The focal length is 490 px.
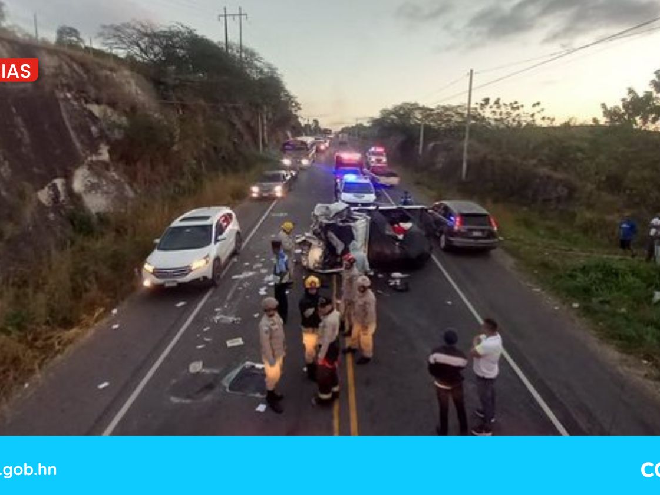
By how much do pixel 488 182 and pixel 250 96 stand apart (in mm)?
20819

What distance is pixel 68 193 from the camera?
1561cm

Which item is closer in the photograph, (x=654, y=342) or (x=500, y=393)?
(x=500, y=393)

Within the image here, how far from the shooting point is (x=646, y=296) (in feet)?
35.1

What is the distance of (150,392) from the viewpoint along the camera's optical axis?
7285 mm

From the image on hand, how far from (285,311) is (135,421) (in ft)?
11.2

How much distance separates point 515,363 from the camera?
26.6 feet

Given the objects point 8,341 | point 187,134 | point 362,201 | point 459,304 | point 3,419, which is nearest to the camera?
point 3,419

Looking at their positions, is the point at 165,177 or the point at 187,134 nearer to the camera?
the point at 165,177

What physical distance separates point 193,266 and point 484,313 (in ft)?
21.4

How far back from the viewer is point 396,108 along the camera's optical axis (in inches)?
2261

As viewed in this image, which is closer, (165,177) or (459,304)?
(459,304)

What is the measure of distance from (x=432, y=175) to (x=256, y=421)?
33.1 meters

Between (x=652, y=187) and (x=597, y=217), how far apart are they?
3383 mm

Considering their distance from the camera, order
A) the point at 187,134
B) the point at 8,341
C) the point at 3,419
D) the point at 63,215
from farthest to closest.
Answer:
the point at 187,134 > the point at 63,215 > the point at 8,341 > the point at 3,419

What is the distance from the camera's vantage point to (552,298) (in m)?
11.3

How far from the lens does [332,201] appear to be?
24642 millimetres

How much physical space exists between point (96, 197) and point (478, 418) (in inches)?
589

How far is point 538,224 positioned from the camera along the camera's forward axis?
20.4 m

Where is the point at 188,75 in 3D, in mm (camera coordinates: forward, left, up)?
(30793, 8855, 10829)

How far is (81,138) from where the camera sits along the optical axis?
17.7 meters

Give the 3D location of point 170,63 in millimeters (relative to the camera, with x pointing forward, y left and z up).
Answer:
(29776, 9665, 11180)

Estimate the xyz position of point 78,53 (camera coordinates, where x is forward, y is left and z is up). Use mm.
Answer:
(20272, 10367, 7997)
